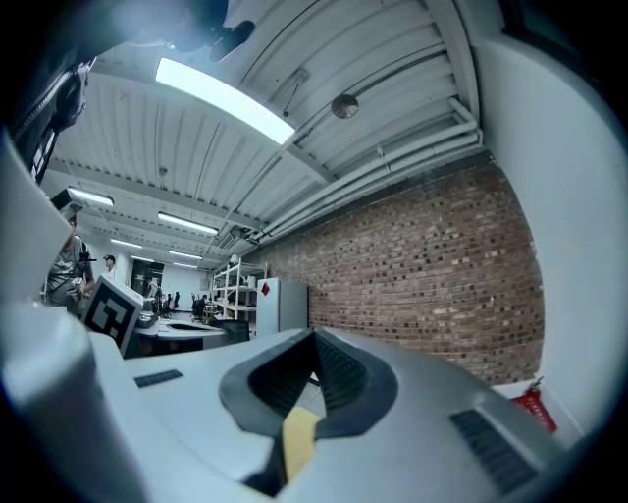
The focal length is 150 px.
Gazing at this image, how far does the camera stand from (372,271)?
4.975 feet

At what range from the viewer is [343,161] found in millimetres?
1631

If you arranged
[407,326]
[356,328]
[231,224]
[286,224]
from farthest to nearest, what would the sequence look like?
[231,224], [286,224], [356,328], [407,326]

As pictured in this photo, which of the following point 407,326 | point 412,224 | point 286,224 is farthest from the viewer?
point 286,224

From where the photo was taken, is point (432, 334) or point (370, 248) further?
point (370, 248)

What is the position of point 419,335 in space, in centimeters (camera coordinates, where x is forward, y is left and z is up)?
(107.0, -92.0, -73.0)

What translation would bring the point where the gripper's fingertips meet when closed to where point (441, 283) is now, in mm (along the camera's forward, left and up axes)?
(944, -1085, -205)

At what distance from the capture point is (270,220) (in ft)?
9.603

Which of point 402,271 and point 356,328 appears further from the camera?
point 356,328

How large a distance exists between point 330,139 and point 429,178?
44.20 inches

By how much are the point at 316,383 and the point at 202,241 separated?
4.133 metres

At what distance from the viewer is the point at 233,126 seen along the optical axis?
3.448 ft

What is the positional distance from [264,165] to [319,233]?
1175mm

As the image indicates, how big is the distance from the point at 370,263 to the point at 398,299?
1.535 ft

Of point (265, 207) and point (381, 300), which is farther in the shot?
point (265, 207)

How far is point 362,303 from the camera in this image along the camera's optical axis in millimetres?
1515

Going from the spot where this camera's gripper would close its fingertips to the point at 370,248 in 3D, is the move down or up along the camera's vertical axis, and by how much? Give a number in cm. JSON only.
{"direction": "up", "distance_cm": 11.3}

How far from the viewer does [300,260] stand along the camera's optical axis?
7.601ft

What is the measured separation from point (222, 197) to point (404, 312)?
2.934 meters

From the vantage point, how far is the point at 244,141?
1.283 metres

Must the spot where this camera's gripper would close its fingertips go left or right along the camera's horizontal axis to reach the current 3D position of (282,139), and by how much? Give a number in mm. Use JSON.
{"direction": "left", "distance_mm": 271}

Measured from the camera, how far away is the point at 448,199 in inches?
42.88

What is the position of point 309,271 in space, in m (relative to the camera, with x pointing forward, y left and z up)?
(2.140, 0.096, -0.263)

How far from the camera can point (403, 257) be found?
4.344ft

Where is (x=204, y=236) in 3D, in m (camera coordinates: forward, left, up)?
(3.458, 3.019, 0.467)

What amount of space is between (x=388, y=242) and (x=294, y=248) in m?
1.514

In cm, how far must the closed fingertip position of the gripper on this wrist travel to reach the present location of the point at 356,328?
164.4
